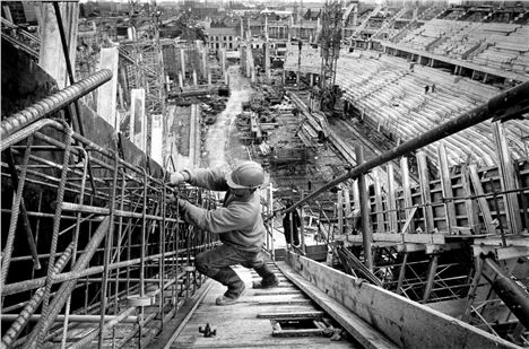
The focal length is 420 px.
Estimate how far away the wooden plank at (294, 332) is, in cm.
261.7
